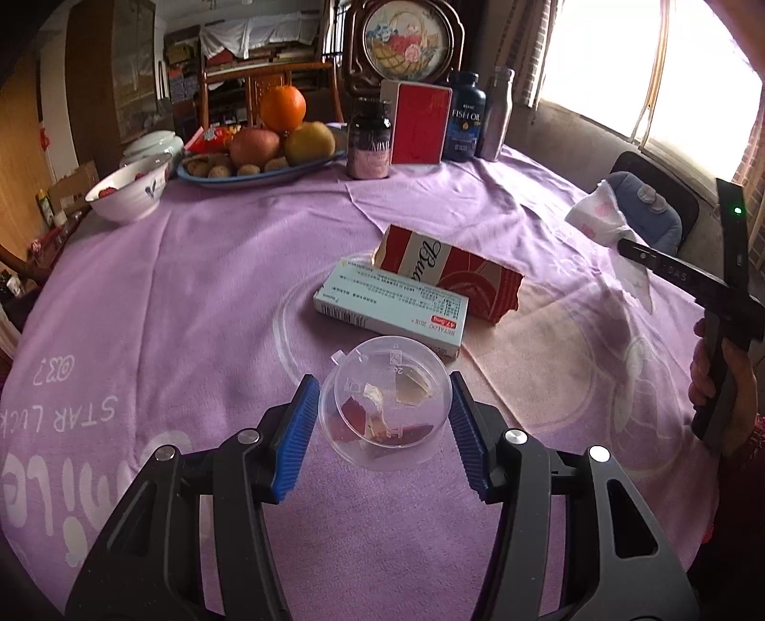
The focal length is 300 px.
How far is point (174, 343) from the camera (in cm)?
17.6
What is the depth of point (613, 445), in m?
0.145
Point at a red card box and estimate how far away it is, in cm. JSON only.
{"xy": [421, 123], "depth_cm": 40.3}
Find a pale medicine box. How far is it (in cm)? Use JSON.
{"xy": [392, 311], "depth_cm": 19.6}
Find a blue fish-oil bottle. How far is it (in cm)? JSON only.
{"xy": [466, 119], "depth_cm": 43.0}
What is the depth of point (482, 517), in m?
0.120
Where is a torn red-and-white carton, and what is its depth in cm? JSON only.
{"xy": [454, 277], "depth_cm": 21.8}
